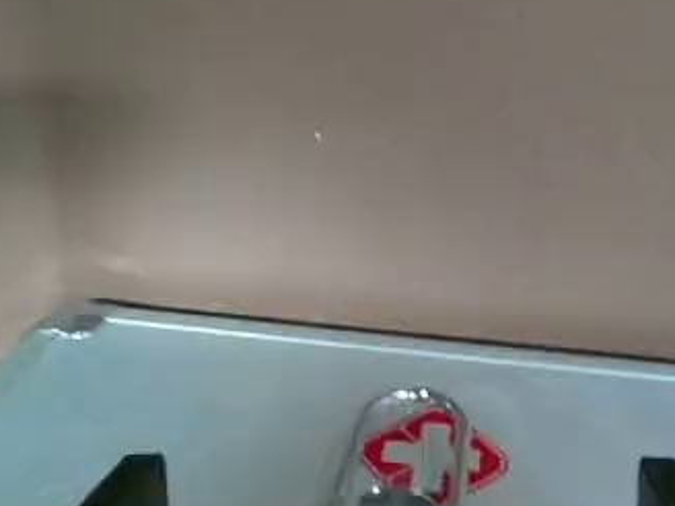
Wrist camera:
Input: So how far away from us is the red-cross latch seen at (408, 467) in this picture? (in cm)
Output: 18.8
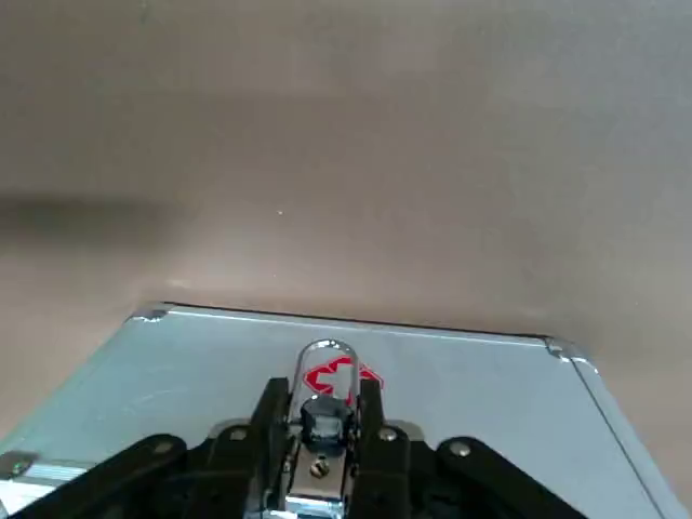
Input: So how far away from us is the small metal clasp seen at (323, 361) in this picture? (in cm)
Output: 18.8
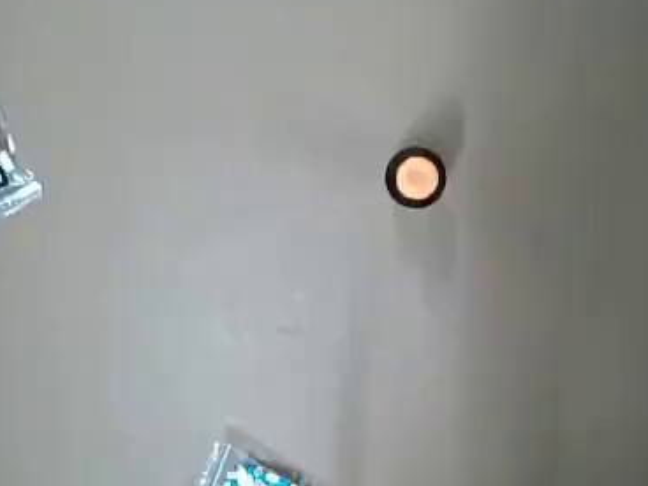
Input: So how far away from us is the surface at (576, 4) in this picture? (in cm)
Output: 54.3
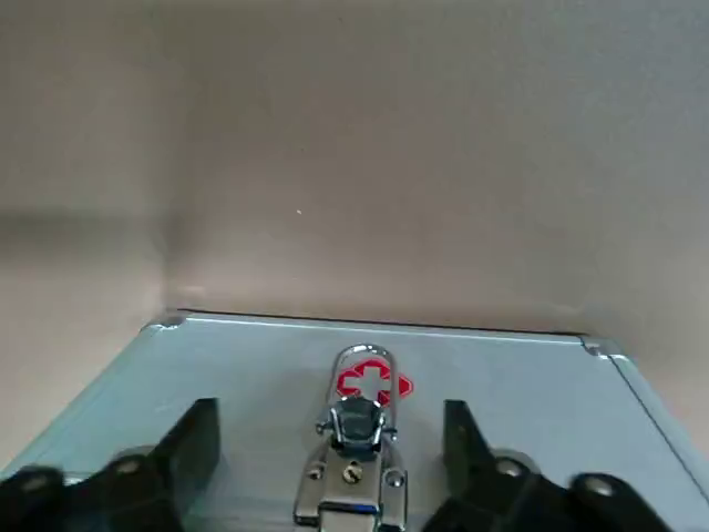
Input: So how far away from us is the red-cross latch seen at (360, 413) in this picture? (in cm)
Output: 13.8
